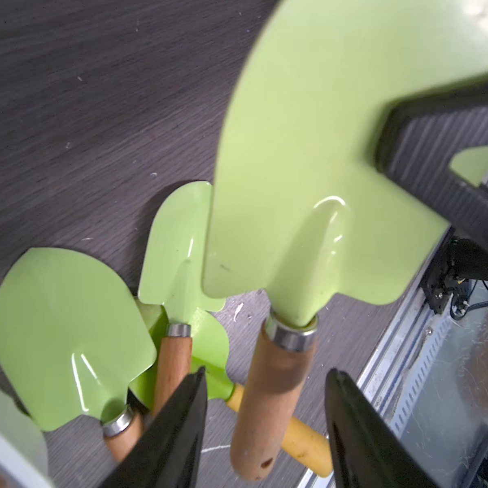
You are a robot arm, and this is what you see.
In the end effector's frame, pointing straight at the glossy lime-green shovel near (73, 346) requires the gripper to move down.
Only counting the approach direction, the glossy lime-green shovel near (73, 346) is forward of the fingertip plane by 54 mm.
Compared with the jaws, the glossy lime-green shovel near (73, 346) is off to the left.
